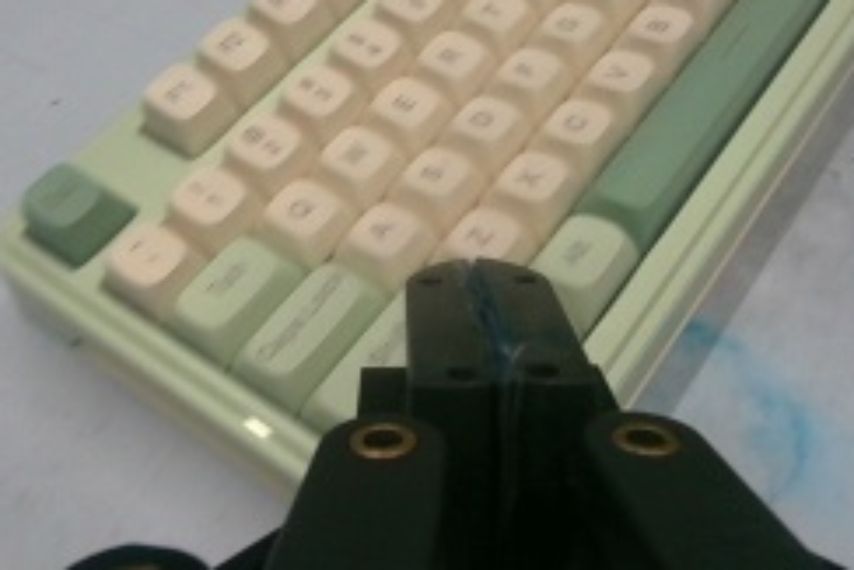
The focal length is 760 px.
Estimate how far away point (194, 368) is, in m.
0.155
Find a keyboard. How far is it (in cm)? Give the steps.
Pixel: (540, 110)
Edge pixels: (5, 220), (750, 220)
Apparent span = 750 - 5 = 745 px
Real span ≈ 17.2 cm
Depth = focal length × real span / apparent span = 760 × 17.2 / 745 = 17.5 cm
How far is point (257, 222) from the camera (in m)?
0.169
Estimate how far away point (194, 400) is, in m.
0.155
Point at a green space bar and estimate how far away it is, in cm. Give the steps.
Pixel: (645, 183)
Edge pixels: (690, 63), (749, 108)
Apparent span = √((749 - 690)² + (108 - 63)²) = 74 px
Real span ≈ 1.7 cm
Depth = focal length × real span / apparent span = 760 × 1.7 / 74 = 17.5 cm
